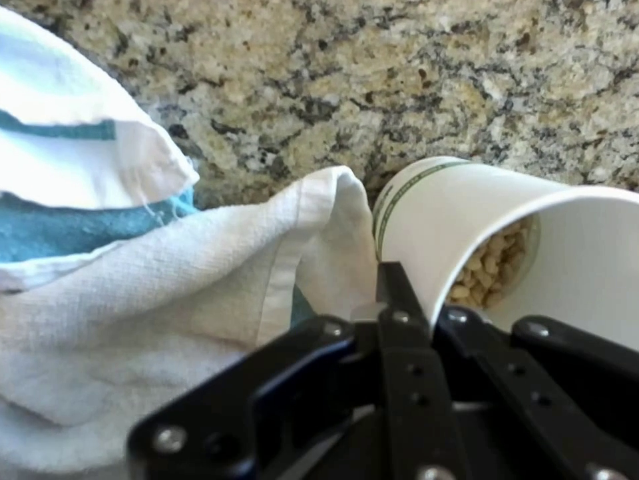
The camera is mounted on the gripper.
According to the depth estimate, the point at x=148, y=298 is 20 cm from the camera.
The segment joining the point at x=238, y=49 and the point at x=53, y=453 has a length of 19 cm.
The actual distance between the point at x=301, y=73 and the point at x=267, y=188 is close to 5 cm.
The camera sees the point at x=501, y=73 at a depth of 22 cm.
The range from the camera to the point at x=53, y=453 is 21 cm.
